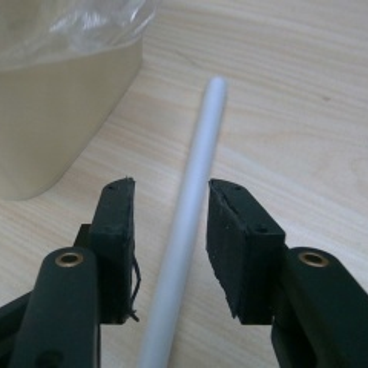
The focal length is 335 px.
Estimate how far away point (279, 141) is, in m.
0.187
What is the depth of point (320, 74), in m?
0.214
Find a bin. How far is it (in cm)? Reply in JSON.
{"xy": [8, 131], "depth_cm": 13.1}
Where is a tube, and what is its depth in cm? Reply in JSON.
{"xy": [206, 131], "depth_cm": 18.7}
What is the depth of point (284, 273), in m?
0.070
